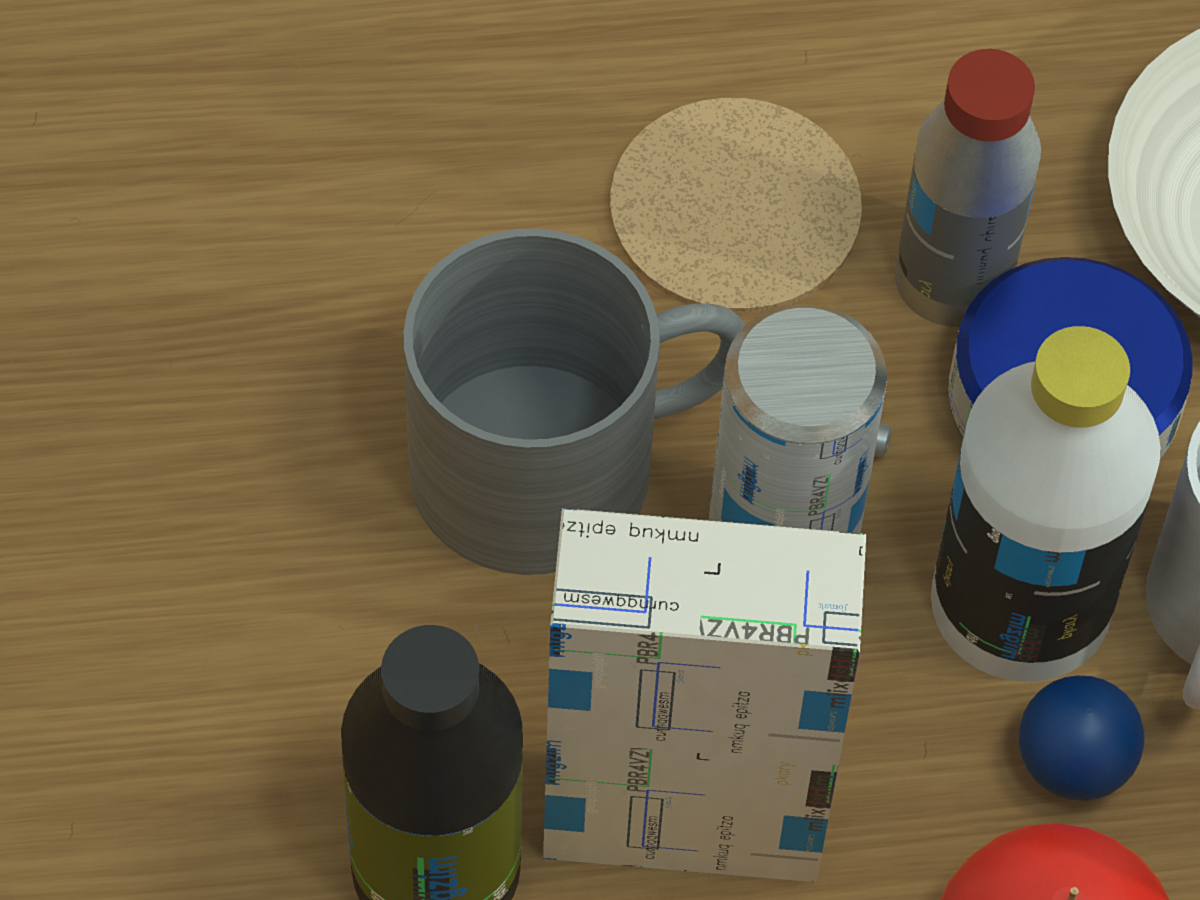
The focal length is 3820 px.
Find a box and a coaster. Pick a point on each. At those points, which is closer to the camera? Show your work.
Box: at (698, 692), depth ≈ 118.1 cm
Coaster: at (735, 205), depth ≈ 143.1 cm
Comparison: 118.1 < 143.1
Closer to the camera: box
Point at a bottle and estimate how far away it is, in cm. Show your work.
Pixel: (1045, 510)
Edges: (955, 476), (1138, 530)
Apparent size = sqrt((1138 - 955)^2 + (530 - 476)^2) = 191 px
True size ≈ 6.3 cm
Distance = focal length * true size / apparent size = 3820 * 6.3 / 191 = 126.0 cm
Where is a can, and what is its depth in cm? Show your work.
Pixel: (798, 421)
Edges: (720, 408), (879, 424)
Apparent size = sqrt((879 - 720)^2 + (424 - 408)^2) = 160 px
True size ≈ 5.2 cm
Distance = focal length * true size / apparent size = 3820 * 5.2 / 160 = 124.2 cm
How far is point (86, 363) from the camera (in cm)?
139.5
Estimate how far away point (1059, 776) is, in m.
1.291
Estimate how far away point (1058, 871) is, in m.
1.225
